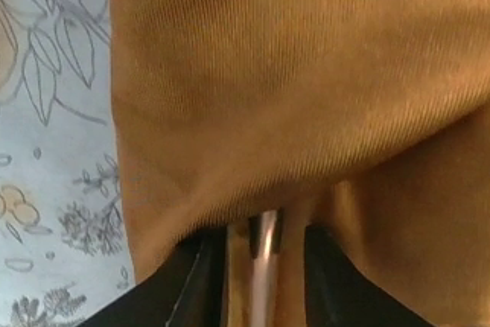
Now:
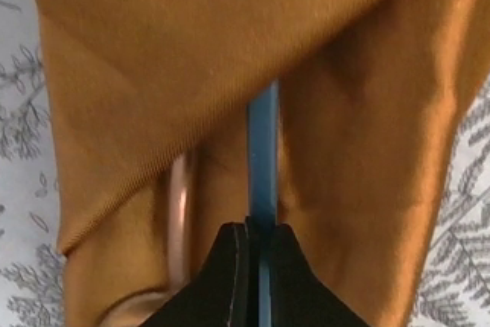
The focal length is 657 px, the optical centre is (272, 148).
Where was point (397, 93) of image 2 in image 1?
[486, 211]
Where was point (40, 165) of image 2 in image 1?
[121, 260]
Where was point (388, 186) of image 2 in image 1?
[475, 293]
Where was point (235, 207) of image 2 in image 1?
hidden
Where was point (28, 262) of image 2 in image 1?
out of view
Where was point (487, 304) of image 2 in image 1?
out of view
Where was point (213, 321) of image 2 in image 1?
on the gripper
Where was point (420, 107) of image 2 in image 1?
out of view
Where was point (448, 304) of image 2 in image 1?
out of view
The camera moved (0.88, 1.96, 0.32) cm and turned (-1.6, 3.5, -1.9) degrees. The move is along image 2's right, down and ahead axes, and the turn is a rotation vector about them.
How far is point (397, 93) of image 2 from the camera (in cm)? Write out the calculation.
Same point in image 1: (486, 211)
Lens distortion: small
With the camera's turn undone = (486, 211) rotated by (1.6, -3.5, 1.9) degrees = (440, 198)
Shift in y = 198 - 93 = 105 px
Pixels from centre = 198 - 148 = 50 px
Depth = (focal length * move down - pixels from centre * move ahead) / shift = (657 * 1.96 - 50 * 0.32) / 105 = (1287.72 - 16) / 105 = 1271.72 / 105 = 12.1 cm
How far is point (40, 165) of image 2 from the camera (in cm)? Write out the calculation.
Same point in image 1: (121, 260)
Lens distortion: small
With the camera's turn undone = (121, 260) rotated by (1.6, -3.5, 1.9) degrees = (75, 237)
Shift in y = 237 - 165 = 72 px
Pixels from centre = 237 - 148 = 89 px
Depth = (focal length * move down - pixels from centre * move ahead) / shift = (657 * 1.96 - 89 * 0.32) / 72 = (1287.72 - 28.48) / 72 = 1259.24 / 72 = 17.5 cm
